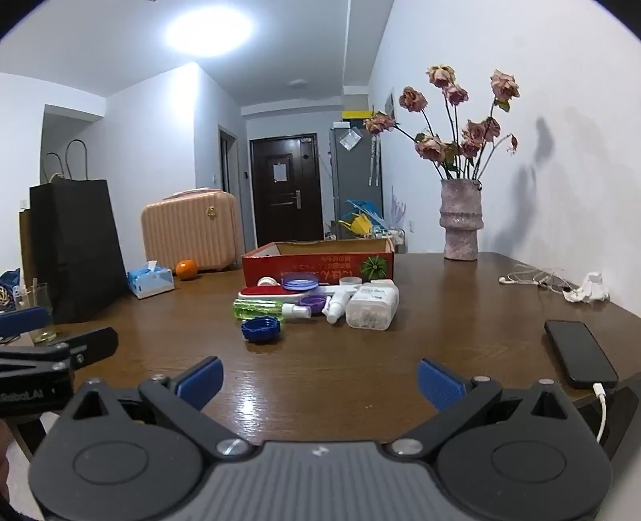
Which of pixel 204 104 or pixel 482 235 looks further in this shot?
pixel 204 104

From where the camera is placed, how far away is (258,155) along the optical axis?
4795 mm

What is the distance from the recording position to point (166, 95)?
98.55 inches

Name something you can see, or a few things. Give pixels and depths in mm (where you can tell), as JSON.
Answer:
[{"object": "clear rectangular container", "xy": [373, 306]}, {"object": "blue-rimmed lid", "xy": [299, 282], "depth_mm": 523}, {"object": "black phone", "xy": [578, 353]}, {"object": "purple cap", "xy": [313, 301], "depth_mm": 491}, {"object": "green spray bottle", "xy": [260, 309], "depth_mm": 463}, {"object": "red cardboard box", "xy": [316, 262], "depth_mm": 605}]

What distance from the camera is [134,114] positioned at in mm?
2540

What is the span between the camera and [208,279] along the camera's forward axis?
0.775 m

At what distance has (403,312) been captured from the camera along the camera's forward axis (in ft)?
1.526

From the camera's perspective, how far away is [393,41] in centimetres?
175.8

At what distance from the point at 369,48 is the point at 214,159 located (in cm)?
226.2

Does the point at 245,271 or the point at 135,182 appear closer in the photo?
the point at 245,271

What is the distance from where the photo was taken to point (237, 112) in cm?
411.5

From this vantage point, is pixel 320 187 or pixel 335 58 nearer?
pixel 335 58

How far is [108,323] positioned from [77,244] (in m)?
0.204

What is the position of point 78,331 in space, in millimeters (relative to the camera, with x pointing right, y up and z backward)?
(-484, -88, -446)

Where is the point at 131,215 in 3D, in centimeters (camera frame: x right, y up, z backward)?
(-218.6, 83.3, -286.5)

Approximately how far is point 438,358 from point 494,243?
83.8 cm

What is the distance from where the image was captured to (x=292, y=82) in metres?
3.510

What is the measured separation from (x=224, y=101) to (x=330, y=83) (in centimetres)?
154.7
